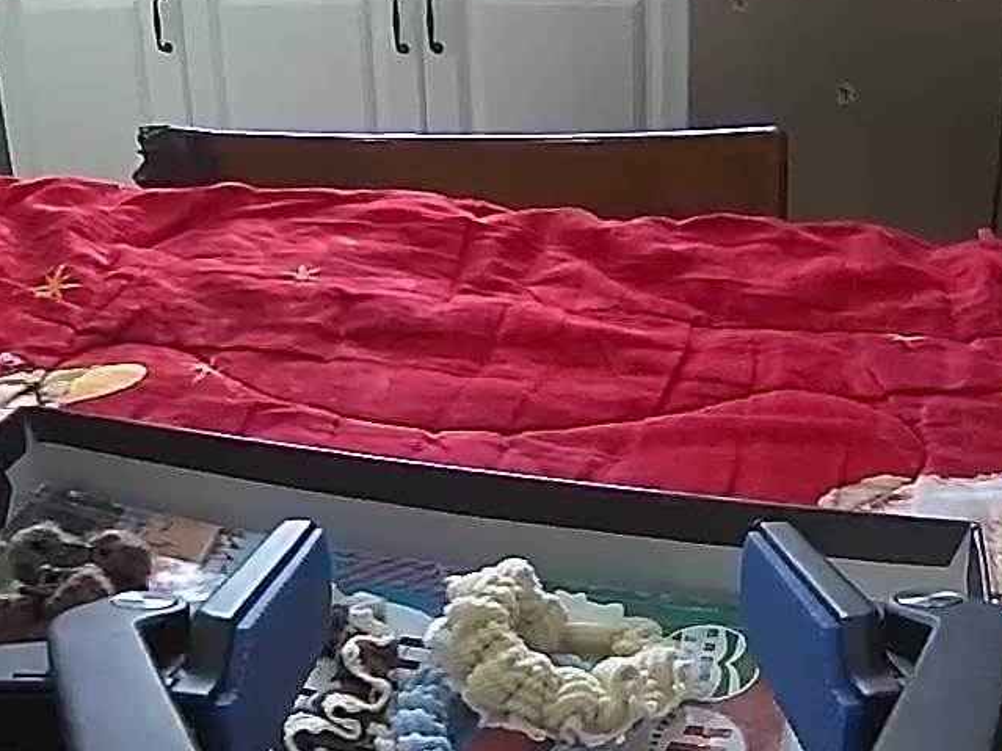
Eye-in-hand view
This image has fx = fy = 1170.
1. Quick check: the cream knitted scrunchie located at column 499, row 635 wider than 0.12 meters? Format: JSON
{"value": false}
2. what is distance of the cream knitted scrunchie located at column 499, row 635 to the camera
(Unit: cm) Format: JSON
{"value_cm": 26.7}
